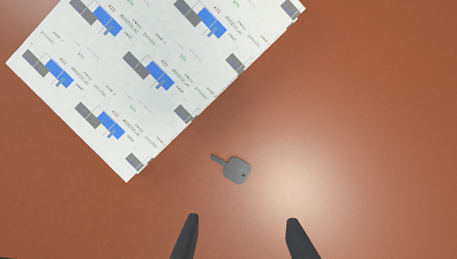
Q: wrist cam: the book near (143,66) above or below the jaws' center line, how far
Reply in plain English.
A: 9.5 centimeters up relative to the gripper axis.
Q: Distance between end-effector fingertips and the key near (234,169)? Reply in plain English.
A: Distance is 12.7 centimeters.
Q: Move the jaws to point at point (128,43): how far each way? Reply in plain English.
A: That's 9.9 centimeters left and 11.5 centimeters up.
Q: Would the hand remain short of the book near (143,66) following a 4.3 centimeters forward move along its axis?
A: yes
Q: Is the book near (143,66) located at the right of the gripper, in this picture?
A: no
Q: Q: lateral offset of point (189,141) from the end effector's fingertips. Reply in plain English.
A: 4.9 centimeters left to line up with point (189,141).
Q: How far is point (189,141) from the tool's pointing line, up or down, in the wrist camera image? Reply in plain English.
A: Shift 2.0 centimeters up to line up.
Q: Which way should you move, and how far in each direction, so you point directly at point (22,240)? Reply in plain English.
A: That's 24.2 centimeters left and 9.5 centimeters down.
